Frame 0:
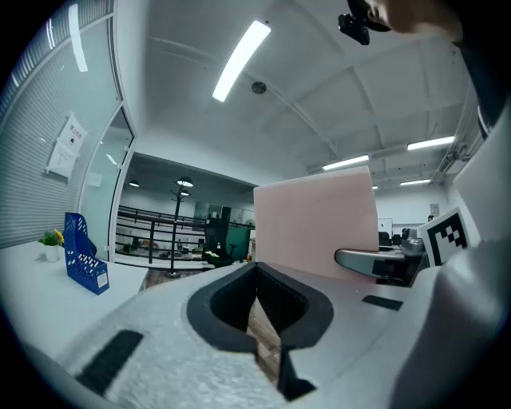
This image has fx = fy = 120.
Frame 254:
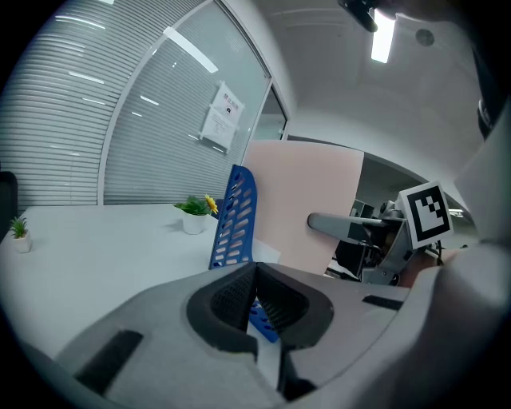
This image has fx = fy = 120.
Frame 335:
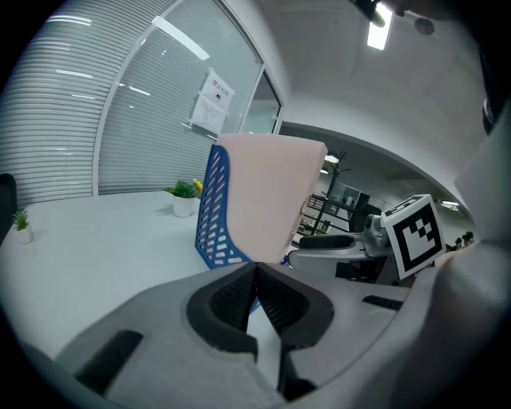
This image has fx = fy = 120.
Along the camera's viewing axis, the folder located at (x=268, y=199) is 0.19 m out.
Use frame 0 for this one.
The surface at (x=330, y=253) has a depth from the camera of 0.17 m.
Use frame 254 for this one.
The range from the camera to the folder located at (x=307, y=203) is 0.19 m.
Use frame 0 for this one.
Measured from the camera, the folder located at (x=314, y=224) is 0.20 m away.
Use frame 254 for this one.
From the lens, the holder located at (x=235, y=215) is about 0.26 m away.
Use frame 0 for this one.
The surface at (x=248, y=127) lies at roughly 3.14 m from the camera.
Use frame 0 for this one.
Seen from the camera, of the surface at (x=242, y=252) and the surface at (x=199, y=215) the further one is the surface at (x=199, y=215).
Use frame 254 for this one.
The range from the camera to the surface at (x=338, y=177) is 0.16 m.
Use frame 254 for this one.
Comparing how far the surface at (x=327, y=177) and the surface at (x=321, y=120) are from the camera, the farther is the surface at (x=321, y=120).
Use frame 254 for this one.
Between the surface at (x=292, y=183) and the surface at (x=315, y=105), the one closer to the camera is the surface at (x=292, y=183).
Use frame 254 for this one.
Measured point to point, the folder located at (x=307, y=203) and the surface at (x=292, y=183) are 0.04 m apart.
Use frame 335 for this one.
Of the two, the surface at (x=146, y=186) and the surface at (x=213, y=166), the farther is the surface at (x=146, y=186).
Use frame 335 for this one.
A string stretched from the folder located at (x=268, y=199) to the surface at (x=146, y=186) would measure 0.87 m.
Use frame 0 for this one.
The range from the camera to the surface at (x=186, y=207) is 6.51 m.
